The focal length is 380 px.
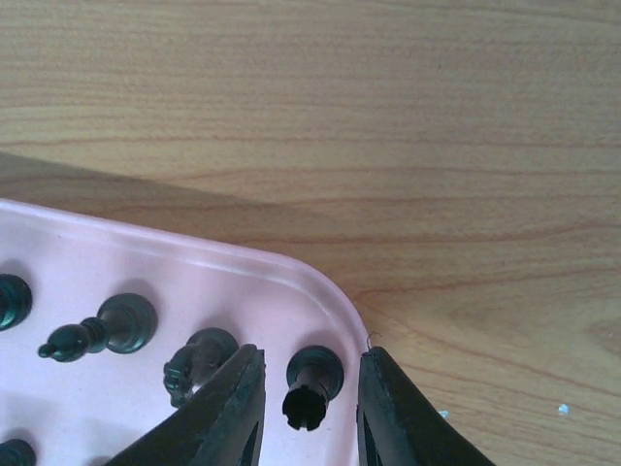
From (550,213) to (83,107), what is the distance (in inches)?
6.20

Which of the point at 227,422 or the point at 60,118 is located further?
the point at 60,118

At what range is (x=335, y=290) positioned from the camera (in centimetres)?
11.3

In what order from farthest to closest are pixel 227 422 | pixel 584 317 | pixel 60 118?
1. pixel 60 118
2. pixel 584 317
3. pixel 227 422

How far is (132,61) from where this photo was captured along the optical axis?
0.13 m

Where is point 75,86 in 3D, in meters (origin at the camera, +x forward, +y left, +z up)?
(0.133, 0.083, 0.051)

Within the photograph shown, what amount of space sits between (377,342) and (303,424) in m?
0.04

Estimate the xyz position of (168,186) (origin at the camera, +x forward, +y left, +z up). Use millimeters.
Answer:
(128, 48, 15)

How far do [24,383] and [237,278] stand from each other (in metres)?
0.09

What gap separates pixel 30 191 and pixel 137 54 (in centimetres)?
6.2

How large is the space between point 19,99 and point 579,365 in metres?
0.20

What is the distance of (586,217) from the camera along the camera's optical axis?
4.38 inches

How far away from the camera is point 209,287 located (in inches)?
4.81

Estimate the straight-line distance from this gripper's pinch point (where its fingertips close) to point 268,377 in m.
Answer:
0.03

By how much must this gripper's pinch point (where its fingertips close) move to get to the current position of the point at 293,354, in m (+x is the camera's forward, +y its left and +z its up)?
(0.022, 0.006, -0.004)

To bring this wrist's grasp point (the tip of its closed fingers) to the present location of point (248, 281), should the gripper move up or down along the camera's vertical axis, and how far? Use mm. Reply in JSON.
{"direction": "up", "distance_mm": 18}

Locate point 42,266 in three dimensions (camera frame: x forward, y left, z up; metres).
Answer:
(0.130, 0.093, -0.012)

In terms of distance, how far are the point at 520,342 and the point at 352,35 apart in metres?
0.11

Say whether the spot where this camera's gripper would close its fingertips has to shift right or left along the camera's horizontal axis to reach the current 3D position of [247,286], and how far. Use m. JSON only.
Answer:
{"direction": "left", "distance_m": 0.021}

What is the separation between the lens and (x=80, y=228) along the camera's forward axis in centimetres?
12.4

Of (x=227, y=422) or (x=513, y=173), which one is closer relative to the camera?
(x=227, y=422)

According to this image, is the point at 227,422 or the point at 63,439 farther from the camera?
the point at 63,439

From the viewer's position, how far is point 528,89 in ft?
0.37

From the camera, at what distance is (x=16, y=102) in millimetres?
135

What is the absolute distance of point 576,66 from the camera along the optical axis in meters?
0.11

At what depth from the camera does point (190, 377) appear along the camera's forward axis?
3.77 inches

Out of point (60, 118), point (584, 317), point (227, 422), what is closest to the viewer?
point (227, 422)
